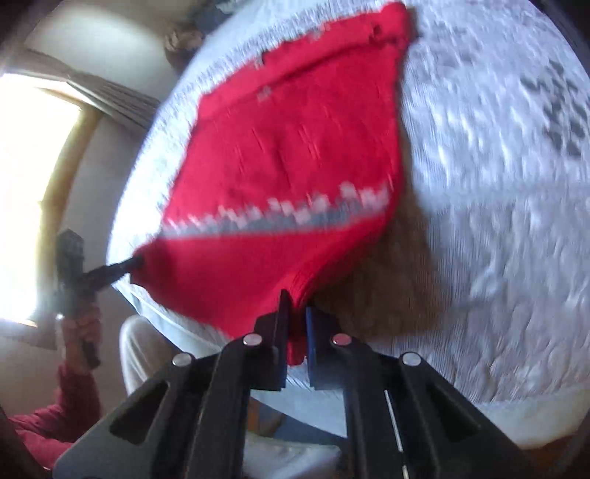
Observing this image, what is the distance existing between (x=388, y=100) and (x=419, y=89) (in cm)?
3.7

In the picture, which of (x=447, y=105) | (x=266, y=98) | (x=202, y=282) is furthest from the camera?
(x=266, y=98)

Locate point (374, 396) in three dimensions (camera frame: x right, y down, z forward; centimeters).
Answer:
(2.1, 4.2, 4.8)

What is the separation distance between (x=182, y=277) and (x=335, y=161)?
24.3 cm

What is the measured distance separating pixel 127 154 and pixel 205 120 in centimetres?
112.7

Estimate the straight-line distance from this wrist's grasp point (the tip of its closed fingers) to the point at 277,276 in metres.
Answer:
0.077

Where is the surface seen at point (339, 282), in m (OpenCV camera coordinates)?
(0.034, 0.032, 0.174)

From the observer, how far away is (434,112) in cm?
14.8

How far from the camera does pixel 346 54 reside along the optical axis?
0.238 meters

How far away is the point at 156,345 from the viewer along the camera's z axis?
1.192ft

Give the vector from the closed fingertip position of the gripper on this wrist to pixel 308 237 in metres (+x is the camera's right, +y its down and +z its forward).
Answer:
(0.010, -0.041, 0.068)

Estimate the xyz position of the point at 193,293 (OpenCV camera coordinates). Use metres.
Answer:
(-0.130, 0.065, 0.264)

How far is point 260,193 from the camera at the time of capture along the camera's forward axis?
245mm

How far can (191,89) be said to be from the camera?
0.628 meters

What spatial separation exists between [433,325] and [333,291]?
0.082 m

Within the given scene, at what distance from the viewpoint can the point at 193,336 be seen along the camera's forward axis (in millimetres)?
282

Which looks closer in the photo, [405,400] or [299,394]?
[405,400]

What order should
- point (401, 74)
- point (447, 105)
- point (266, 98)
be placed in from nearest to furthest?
point (447, 105), point (401, 74), point (266, 98)

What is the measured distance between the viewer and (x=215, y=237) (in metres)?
0.265

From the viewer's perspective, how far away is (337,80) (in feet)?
0.755

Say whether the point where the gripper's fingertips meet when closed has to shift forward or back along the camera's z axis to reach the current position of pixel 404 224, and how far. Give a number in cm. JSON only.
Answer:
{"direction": "forward", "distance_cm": 2.5}

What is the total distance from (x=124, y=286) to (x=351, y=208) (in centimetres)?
65.7

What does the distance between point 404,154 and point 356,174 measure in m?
0.046

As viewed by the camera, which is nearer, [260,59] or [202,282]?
[202,282]

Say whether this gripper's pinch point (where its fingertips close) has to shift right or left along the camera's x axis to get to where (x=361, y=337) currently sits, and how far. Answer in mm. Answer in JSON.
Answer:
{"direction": "right", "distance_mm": 48}

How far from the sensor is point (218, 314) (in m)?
0.240
